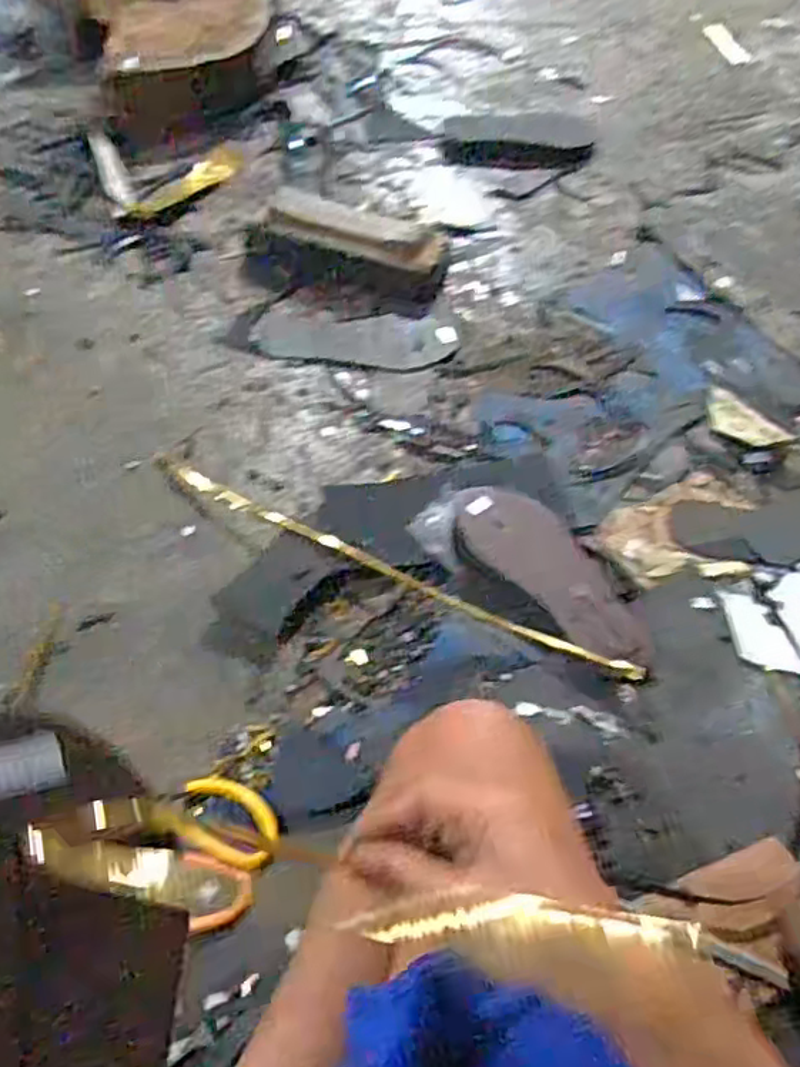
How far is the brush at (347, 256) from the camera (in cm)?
99.8
